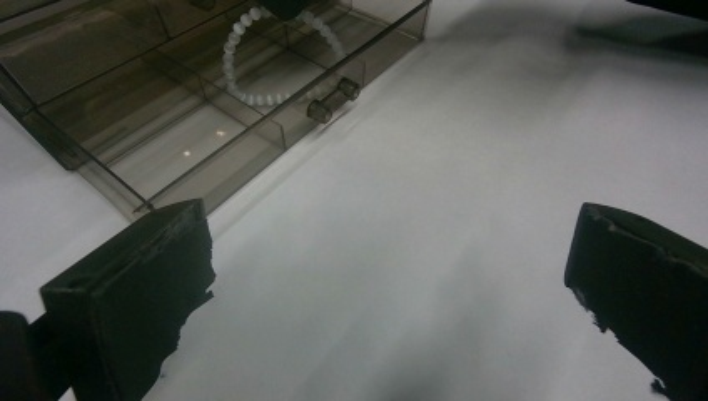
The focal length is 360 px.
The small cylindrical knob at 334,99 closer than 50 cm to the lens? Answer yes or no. yes
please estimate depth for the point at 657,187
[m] 0.190 m
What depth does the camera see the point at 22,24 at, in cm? 14.7 cm
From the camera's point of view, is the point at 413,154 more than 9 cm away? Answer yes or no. yes
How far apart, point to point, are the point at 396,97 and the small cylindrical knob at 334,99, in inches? 1.8 in
